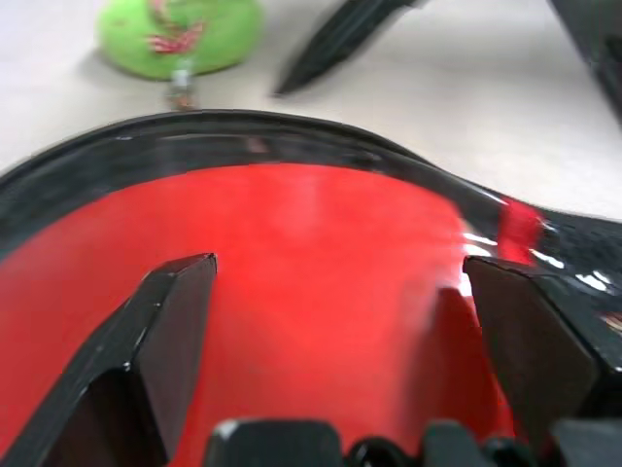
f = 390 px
Input: camera to the spot at 210,49 distance pls
Output: 18.4 centimeters
Input: i need the depth for the spot at 372,293
Output: 10.5 centimeters
Input: distance from camera to the spot at 190,373?
Output: 8.1 centimeters
Input: Which is the closer of the two, the spot at 402,315 or the spot at 120,343?
Output: the spot at 120,343
Input: depth of the spot at 129,37
Output: 17.9 centimeters
Input: How far away does the spot at 520,223 sit from the point where this was shot?
Output: 12.1 centimeters
